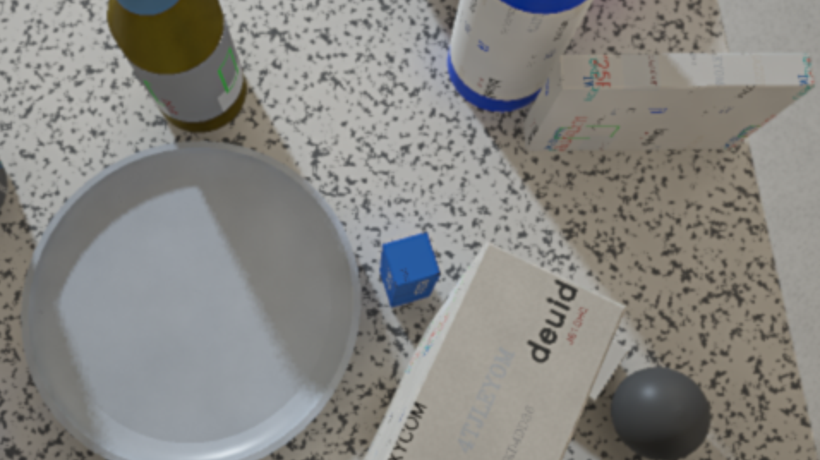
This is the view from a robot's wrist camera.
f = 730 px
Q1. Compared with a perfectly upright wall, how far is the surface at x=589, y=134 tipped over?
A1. about 0 degrees

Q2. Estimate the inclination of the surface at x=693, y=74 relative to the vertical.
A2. about 90 degrees

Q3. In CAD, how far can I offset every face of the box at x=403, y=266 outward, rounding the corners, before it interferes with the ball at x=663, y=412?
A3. about 0.097 metres

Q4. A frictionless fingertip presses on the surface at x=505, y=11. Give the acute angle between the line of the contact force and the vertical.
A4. about 90 degrees

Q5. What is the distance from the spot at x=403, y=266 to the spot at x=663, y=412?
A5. about 0.129 metres

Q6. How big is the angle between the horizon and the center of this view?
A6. about 75 degrees

